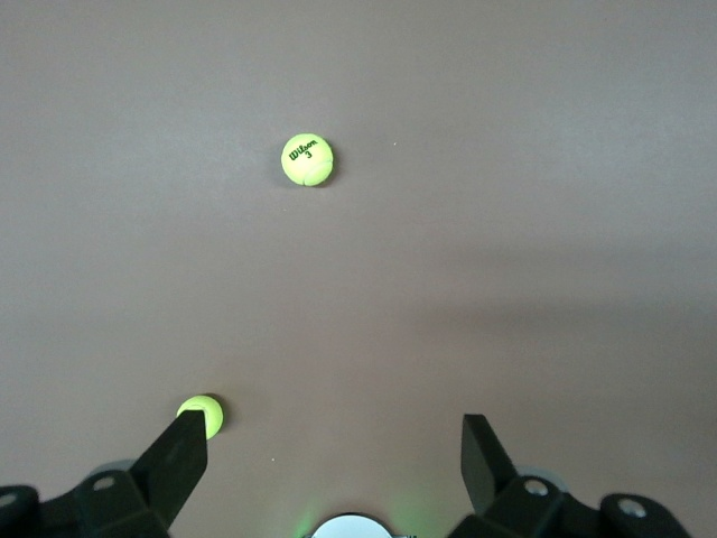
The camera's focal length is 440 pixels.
The z-distance from the camera to the point at (x=324, y=176) is 586 millimetres.
The z-distance from the camera to the point at (x=589, y=425) is 684 millimetres.
The z-distance from the camera to the point at (x=233, y=376) is 682 millimetres.
The z-distance from the camera to the point at (x=370, y=278) is 651 millimetres.
The z-distance from the camera to the point at (x=42, y=105) is 616 millimetres.
The z-distance from the camera to the point at (x=558, y=25) is 584 millimetres.
The distance between the lens and the point at (x=55, y=157) is 629 millimetres.
The point at (x=558, y=25) and the point at (x=370, y=278) sit about 434 millimetres from each other.
